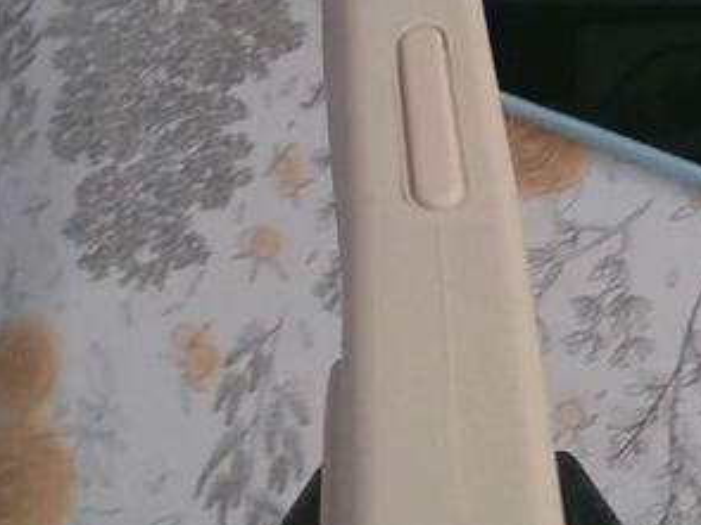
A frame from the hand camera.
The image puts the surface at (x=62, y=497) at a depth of 14.7 inches.
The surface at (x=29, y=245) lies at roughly 15.7 inches from the camera.
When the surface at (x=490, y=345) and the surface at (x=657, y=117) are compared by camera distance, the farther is the surface at (x=657, y=117).
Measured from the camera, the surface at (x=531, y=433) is 2.5 inches away.
